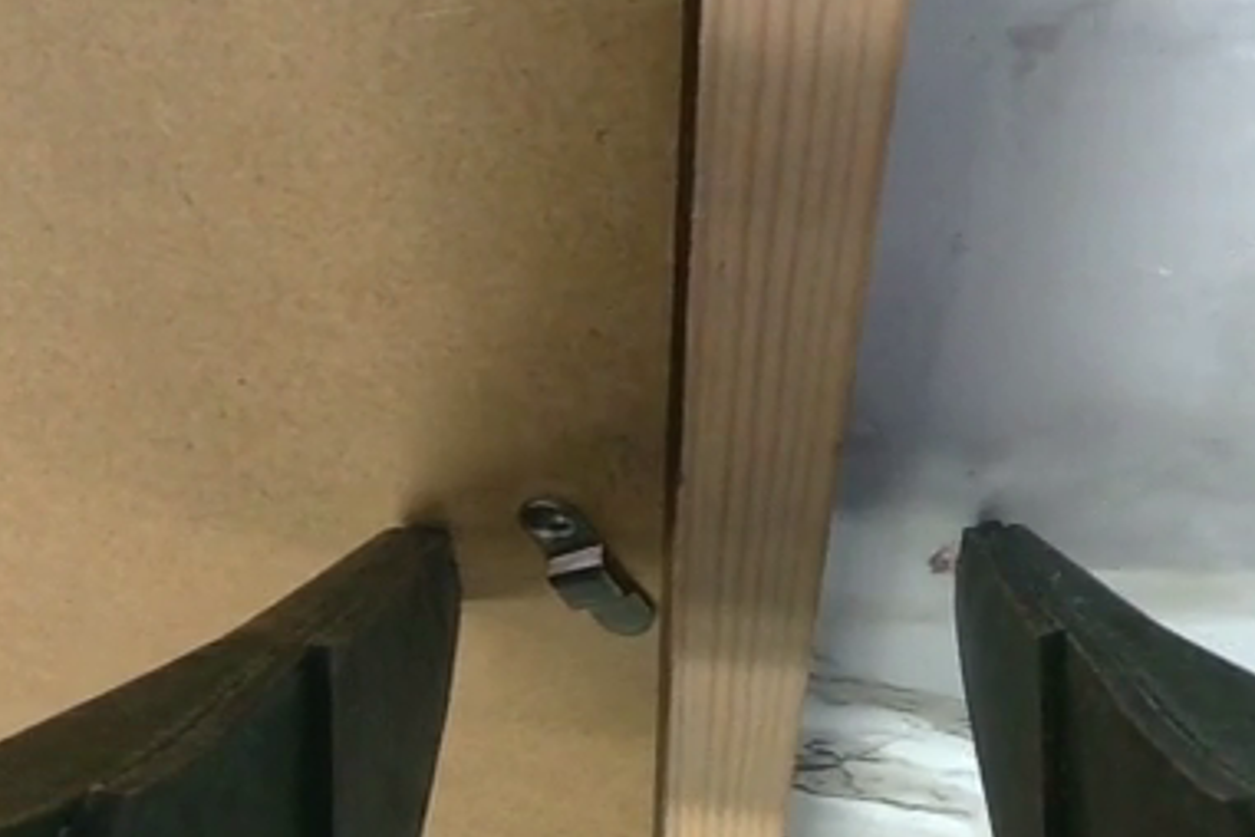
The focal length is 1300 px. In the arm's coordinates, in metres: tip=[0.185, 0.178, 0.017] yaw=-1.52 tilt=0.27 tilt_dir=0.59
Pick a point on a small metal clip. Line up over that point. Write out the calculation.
Small metal clip: pixel (587, 571)
Where the gripper would land: (707, 560)
Error right in the image ~ -0.014 m
Error up in the image ~ -0.001 m
Image right, in the arm's axes = (cos(yaw), sin(yaw)) = (cos(-1.52), sin(-1.52)) = (0.051, -0.999)
Image up, in the arm's axes = (-sin(yaw), cos(yaw)) = (0.999, 0.051)
Move = error right * image right + error up * image up = -0.014 * (0.051, -0.999) + (-0.001) * (0.999, 0.051) = (-0.002, 0.014) m
New position = tip + move = (0.185, 0.178) + (-0.002, 0.014) = (0.183, 0.192) m
Distance to move = sqrt((-0.002)**2 + 0.014**2) = 0.014 m
Lined up to begin with (within 0.02 m)? 0.014 < 0.02, so yes
